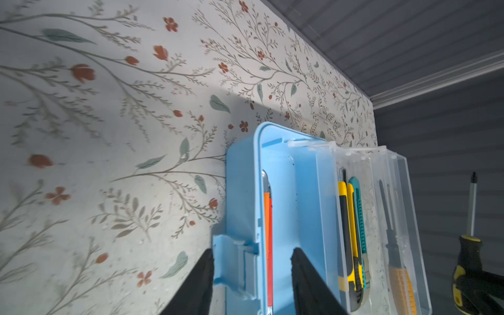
The off-center distance of the tool kit from the gripper centerline is 8.8 cm to the right.
The axial distance from the jaws to the tool kit is 11.9 cm.
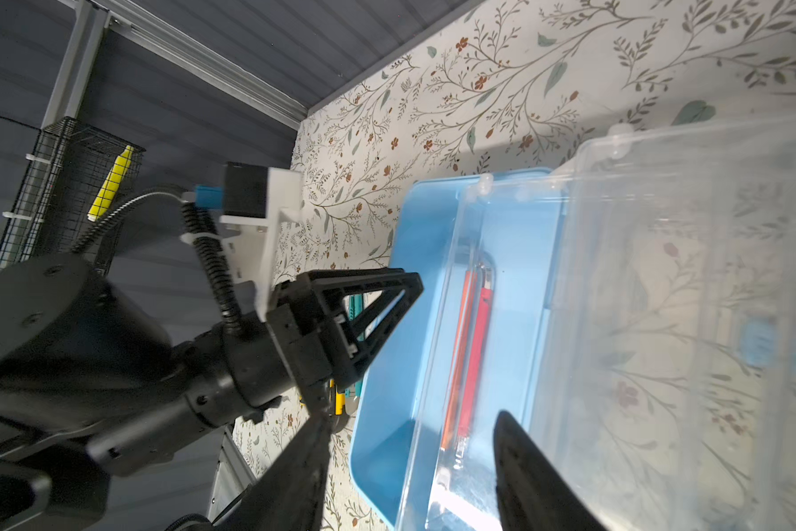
The off-center distance of the lid from the gripper centerline is 16.4 cm to the right.
The axial distance from the jaws to the lid is 10.5 cm.
